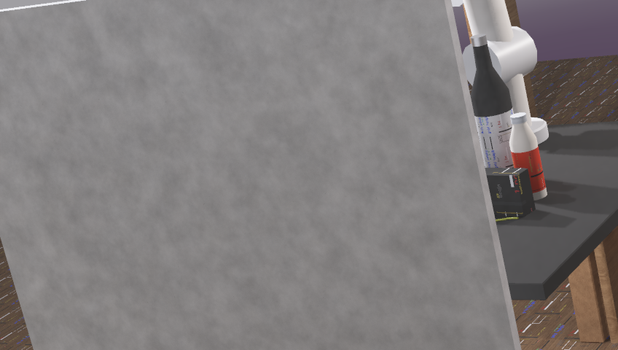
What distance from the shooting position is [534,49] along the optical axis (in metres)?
3.206

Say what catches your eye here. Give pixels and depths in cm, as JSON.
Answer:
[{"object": "bottle", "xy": [527, 154], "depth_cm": 284.5}]

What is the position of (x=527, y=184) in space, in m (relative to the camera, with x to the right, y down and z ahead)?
(0.401, 0.018, 2.800)

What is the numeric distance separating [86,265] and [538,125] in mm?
1029

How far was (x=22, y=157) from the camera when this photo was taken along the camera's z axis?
2768 millimetres

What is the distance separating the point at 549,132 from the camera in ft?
10.775

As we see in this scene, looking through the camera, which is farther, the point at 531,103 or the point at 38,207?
the point at 531,103

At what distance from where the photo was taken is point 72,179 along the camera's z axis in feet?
8.926

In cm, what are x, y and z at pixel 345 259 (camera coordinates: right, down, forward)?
(5.8, 13.6, 246.2)

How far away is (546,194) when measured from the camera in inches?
113.60

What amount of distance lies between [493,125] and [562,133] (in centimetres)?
37.0

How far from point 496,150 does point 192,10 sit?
776 millimetres

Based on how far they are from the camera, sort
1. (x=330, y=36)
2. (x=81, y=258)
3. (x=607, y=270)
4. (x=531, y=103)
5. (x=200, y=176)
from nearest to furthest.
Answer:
(x=330, y=36) < (x=200, y=176) < (x=81, y=258) < (x=607, y=270) < (x=531, y=103)

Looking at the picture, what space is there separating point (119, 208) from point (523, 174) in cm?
73.4

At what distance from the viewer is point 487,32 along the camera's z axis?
316.3 cm

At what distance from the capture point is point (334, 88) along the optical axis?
235.6 centimetres

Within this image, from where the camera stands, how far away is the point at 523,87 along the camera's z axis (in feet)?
10.536

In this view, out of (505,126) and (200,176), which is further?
(505,126)
